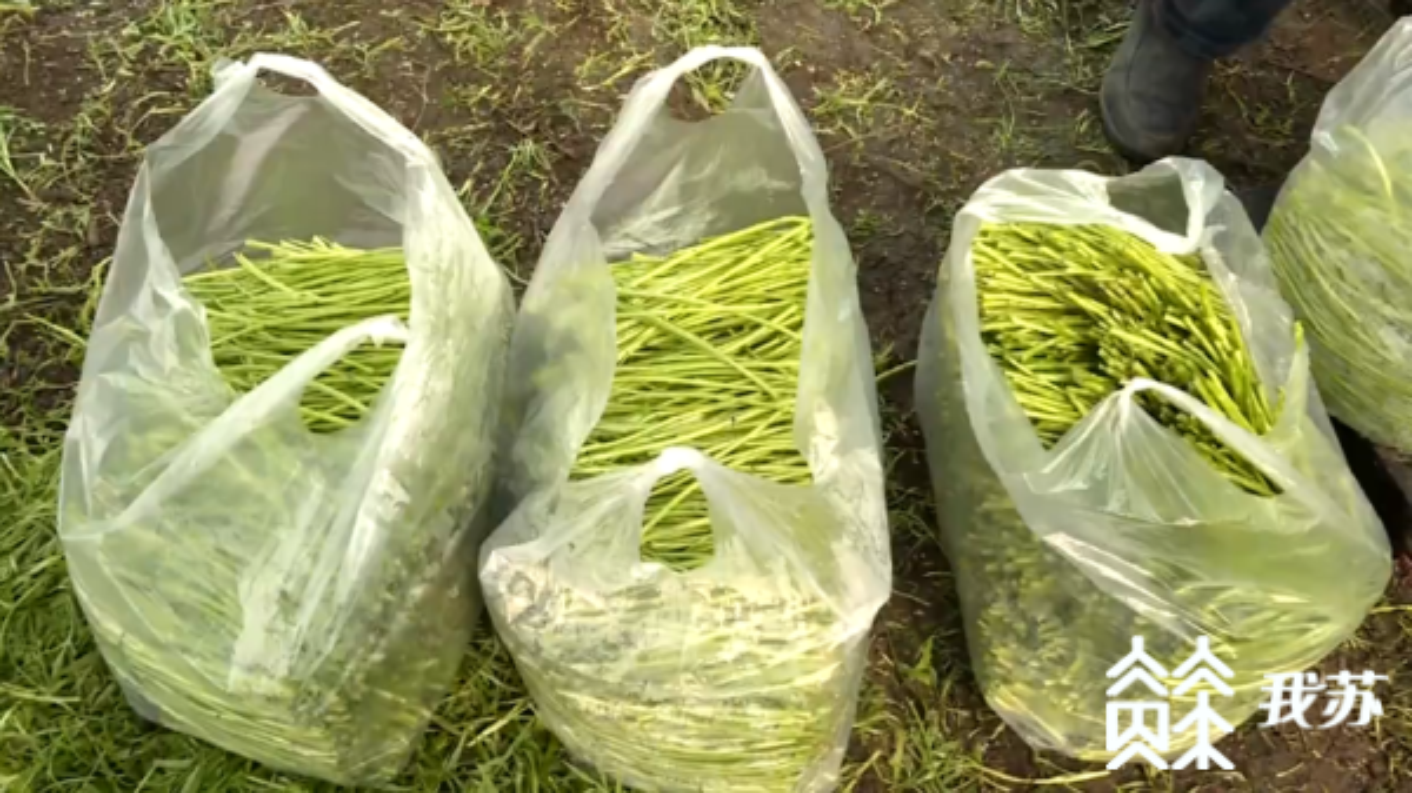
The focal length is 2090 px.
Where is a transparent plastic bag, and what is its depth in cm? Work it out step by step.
Position in the image: (264, 500)
Edges: (278, 768), (292, 62)
Size in pixels = sqrt((292 - 278)^2 + (768 - 62)^2) = 706 px
Actual size: about 62.0 cm
Depth = focal length * actual size / size in pixels = 2090 * 62.0 / 706 = 183.5 cm
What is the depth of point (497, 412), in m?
1.988
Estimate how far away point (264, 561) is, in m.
1.785
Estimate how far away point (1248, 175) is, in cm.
256.4
